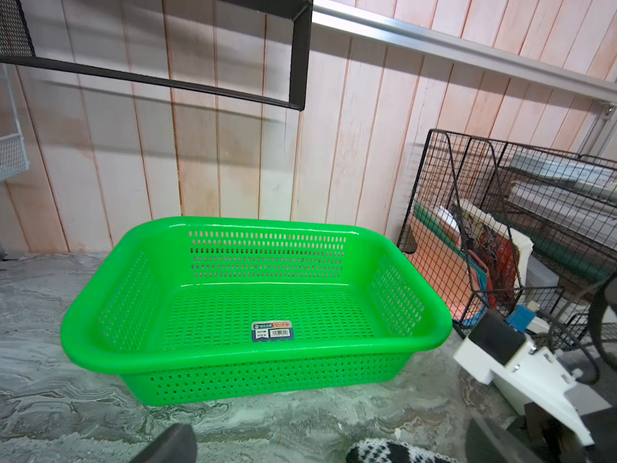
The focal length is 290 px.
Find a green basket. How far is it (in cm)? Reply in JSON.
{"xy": [192, 278], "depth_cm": 43.9}
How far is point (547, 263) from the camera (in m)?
0.500
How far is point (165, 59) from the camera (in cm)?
42.9
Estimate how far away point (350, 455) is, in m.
0.252
